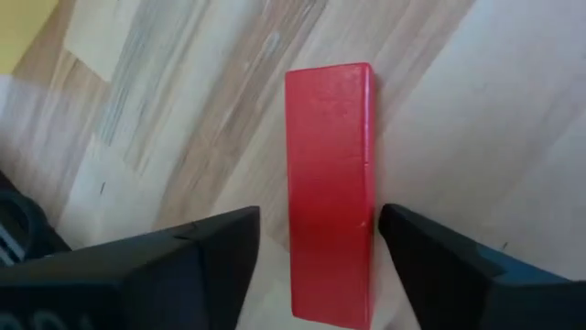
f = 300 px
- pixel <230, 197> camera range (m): 0.12
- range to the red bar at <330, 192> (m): 0.09
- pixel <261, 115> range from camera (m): 0.11
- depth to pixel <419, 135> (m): 0.09
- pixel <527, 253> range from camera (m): 0.09
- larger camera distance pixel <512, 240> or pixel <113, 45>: pixel <113, 45>
